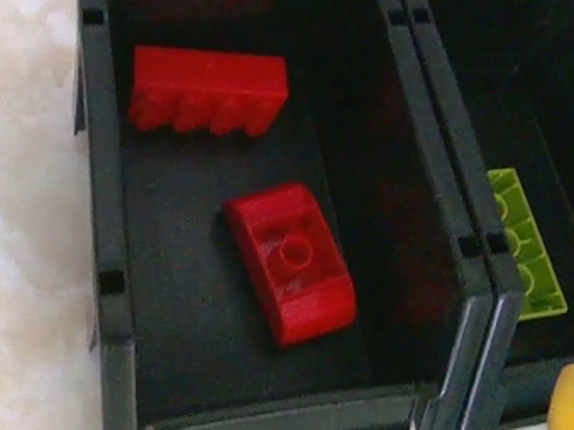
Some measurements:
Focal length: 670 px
nearest to tool tip (the lime green lego at (547, 300) vs the red lego at (295, 264))	the red lego
